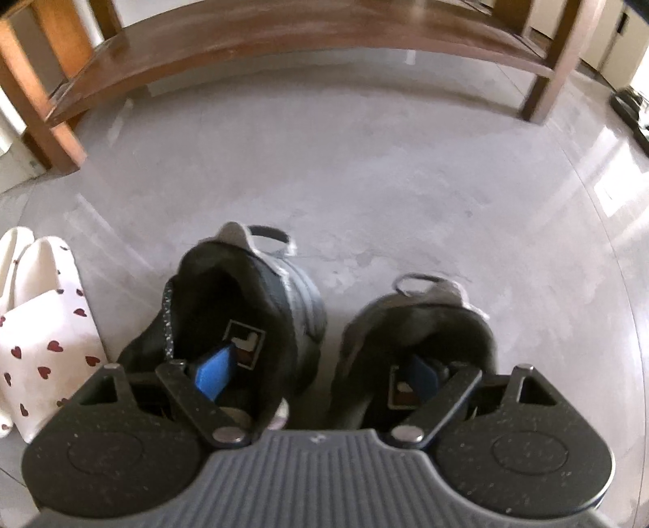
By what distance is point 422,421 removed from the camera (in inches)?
2.39

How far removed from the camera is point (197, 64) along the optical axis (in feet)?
0.731

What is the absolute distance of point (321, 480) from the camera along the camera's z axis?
44 mm

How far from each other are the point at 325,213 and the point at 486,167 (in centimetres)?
18.3

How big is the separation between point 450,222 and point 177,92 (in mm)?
391

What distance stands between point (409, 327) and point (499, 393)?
0.051 metres

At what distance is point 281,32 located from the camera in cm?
22.4

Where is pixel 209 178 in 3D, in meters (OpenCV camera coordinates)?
(-0.109, -0.093, 0.269)

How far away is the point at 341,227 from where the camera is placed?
24.5cm

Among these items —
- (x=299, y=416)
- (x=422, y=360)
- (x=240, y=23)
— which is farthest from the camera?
(x=240, y=23)

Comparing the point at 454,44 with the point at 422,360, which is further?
the point at 454,44

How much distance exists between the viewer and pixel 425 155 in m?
0.277

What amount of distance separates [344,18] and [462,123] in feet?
0.592

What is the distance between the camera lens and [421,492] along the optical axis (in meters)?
0.040

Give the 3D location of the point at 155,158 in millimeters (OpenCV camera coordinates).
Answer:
(-187, -131, 286)

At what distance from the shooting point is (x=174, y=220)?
251 mm

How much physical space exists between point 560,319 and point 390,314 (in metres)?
0.203

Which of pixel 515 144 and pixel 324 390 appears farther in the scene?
pixel 515 144

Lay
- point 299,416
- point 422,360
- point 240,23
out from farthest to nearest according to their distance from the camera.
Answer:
point 240,23 > point 299,416 > point 422,360

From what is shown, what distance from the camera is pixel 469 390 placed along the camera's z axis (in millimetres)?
72

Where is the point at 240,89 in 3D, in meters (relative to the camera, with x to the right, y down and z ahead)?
(-0.105, -0.238, 0.329)

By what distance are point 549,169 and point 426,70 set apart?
0.726ft

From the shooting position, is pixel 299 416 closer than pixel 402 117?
Yes
